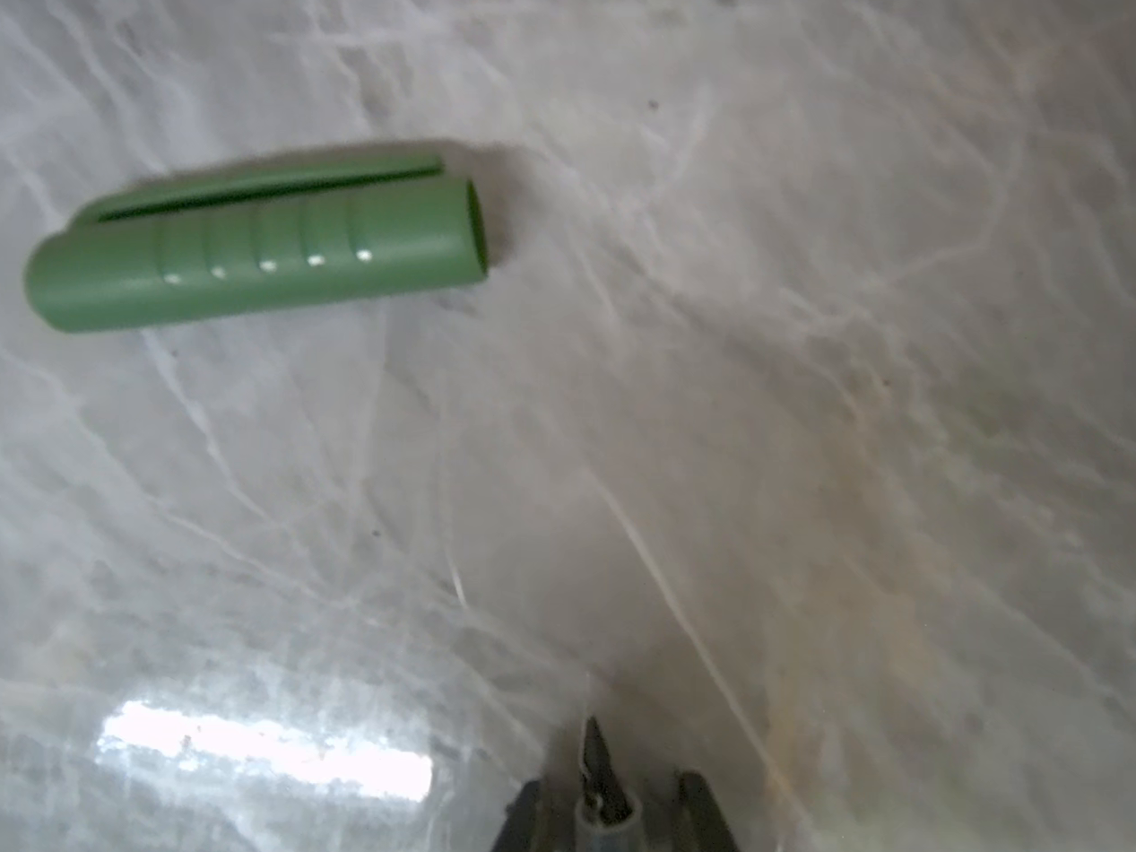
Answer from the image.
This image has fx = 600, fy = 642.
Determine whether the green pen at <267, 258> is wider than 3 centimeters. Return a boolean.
False
